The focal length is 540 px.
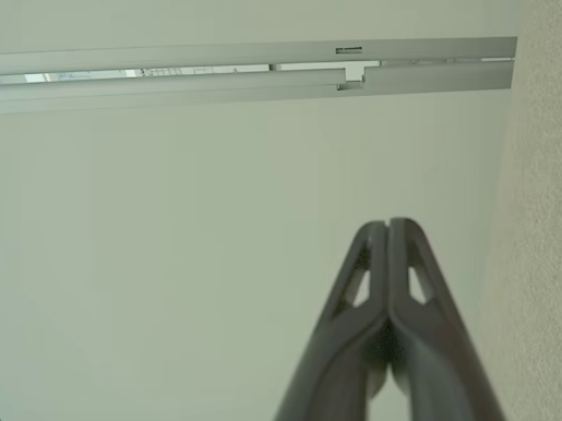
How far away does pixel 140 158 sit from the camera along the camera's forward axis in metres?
0.758

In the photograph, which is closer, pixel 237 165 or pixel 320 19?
pixel 320 19

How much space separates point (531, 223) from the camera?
0.328m

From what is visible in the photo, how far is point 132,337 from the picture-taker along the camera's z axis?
952 mm

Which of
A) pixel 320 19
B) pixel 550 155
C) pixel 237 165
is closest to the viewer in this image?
pixel 550 155

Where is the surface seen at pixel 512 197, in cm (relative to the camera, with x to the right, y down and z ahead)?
(16.7, -0.8, 36.8)

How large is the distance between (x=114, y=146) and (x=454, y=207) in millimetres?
485

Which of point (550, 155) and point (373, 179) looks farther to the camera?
point (373, 179)

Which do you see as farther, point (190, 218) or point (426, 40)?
point (190, 218)

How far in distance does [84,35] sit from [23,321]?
504mm

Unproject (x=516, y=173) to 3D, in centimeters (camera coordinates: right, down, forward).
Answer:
(16.4, -2.5, 35.5)

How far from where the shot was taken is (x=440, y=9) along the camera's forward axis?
2.040 feet

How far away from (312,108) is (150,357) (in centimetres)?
54.0

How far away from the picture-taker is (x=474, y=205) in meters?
0.775

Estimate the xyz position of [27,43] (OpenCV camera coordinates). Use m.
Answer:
(-0.295, -0.199, 0.678)

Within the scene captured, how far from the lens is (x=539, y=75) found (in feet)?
0.990

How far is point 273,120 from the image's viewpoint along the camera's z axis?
2.348ft

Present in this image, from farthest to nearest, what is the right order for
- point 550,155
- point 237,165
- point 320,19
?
point 237,165, point 320,19, point 550,155

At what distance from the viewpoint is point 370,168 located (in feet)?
2.454

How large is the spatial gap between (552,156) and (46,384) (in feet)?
3.241

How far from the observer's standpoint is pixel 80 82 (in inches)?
27.52

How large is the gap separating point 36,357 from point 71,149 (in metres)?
0.423

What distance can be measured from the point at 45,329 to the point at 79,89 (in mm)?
441
